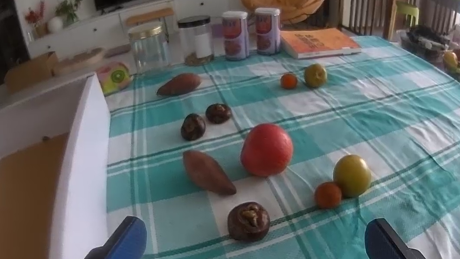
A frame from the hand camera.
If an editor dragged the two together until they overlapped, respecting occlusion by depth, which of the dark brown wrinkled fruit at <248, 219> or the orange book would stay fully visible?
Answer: The dark brown wrinkled fruit.
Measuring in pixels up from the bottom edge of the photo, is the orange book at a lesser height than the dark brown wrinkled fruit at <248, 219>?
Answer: No.
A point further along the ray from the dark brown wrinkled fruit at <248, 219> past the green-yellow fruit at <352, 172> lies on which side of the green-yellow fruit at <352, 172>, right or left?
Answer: Right.
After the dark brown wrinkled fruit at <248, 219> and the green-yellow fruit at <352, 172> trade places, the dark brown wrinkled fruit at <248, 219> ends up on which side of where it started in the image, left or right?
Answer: Right.
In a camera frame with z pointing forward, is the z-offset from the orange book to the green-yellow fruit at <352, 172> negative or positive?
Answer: Negative.
